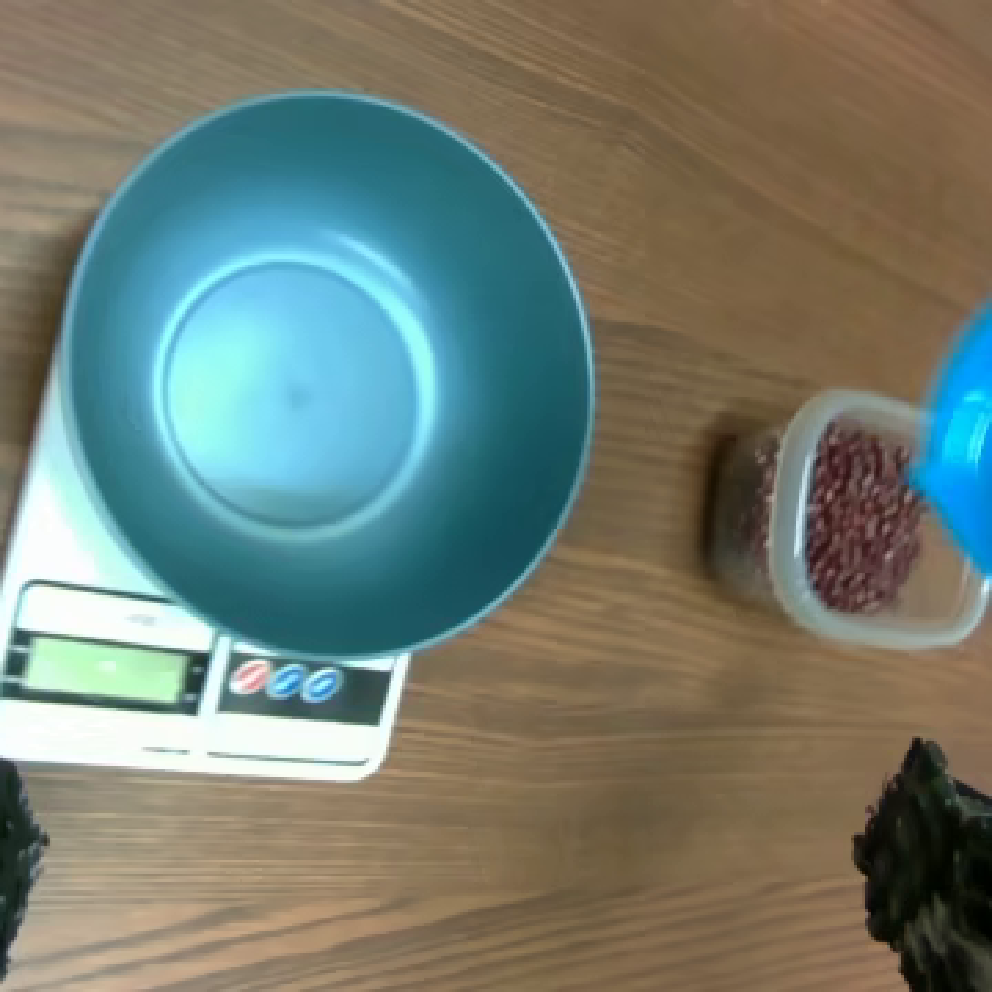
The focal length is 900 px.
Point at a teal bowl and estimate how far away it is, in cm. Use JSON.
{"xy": [332, 373], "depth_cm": 33.1}
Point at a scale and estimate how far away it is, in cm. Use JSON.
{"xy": [111, 687], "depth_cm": 31.1}
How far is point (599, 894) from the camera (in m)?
0.441
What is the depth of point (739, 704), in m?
0.488
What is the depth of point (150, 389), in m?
0.299
